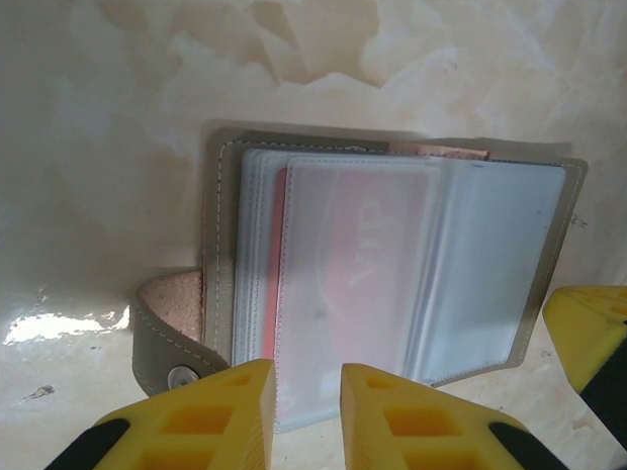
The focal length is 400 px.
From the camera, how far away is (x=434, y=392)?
2.93 inches

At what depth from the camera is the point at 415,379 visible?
0.165m

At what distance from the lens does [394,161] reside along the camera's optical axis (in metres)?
0.127

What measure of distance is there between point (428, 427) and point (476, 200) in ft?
0.326

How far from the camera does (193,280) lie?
0.117 metres

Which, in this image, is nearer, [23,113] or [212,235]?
[23,113]

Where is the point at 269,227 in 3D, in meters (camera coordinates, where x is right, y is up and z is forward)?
(-0.013, 0.002, 0.116)

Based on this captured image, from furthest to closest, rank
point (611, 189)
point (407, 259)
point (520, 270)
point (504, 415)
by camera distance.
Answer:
point (611, 189), point (520, 270), point (407, 259), point (504, 415)

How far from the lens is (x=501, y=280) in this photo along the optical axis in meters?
0.170

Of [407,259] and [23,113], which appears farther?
[407,259]

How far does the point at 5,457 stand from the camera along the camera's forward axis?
10.9 cm

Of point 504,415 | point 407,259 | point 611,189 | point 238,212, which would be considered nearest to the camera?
point 504,415

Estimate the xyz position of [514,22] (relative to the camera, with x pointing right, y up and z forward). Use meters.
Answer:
(0.072, 0.076, 0.142)

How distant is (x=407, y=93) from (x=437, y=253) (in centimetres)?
5.8

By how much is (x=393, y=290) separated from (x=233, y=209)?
65 mm

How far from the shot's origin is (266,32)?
4.19 inches

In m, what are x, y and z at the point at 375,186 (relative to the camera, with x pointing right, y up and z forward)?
(0.020, 0.015, 0.127)

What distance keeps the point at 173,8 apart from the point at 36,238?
0.216 ft

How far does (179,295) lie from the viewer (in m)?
0.116

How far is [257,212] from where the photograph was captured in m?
0.114

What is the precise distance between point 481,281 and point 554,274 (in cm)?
6.5

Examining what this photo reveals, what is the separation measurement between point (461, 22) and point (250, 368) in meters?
0.127
